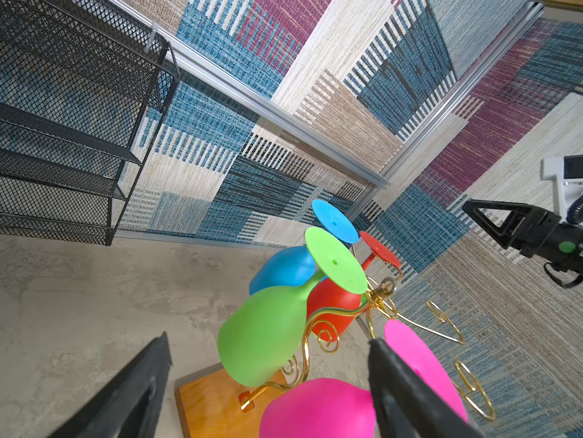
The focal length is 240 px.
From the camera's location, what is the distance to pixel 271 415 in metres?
0.246

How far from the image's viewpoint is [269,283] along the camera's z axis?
14.15 inches

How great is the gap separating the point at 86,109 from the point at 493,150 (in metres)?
0.976

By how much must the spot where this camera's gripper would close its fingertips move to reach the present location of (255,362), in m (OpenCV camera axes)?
(-0.028, 0.091, 0.162)

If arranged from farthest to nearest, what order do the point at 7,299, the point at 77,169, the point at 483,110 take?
the point at 483,110, the point at 77,169, the point at 7,299

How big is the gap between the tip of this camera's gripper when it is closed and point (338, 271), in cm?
14.4

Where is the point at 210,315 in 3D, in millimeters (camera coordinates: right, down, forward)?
(-177, 193, 520)

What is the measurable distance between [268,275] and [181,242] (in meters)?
0.352

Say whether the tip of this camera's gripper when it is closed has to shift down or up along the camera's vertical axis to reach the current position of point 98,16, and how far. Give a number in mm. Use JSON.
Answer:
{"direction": "up", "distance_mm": 292}

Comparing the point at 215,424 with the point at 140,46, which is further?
the point at 215,424

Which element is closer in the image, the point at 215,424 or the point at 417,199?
the point at 215,424

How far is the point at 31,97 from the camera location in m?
0.325

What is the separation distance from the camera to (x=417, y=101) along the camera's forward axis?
76.3 centimetres

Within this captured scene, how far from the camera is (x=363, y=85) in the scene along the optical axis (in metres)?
0.619

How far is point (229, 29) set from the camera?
1.314ft

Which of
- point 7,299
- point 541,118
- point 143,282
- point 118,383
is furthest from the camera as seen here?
point 541,118

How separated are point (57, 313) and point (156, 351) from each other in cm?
41.9

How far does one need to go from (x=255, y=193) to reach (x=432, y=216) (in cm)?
56.6

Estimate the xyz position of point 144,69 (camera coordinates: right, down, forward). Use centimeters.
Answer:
(-22.2, -20.9, 34.1)

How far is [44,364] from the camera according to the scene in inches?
11.88

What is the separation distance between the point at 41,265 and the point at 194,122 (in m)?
0.356

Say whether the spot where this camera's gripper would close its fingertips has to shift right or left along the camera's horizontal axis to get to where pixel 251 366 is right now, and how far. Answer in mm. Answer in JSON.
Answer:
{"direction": "left", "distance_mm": 33}

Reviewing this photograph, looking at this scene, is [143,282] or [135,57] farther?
[143,282]

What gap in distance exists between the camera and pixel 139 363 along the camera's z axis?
7.5cm

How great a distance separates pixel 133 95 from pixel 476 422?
104.8 cm

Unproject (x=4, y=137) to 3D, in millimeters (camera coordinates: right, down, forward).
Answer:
(-444, -118, 332)

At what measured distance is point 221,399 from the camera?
0.401 metres
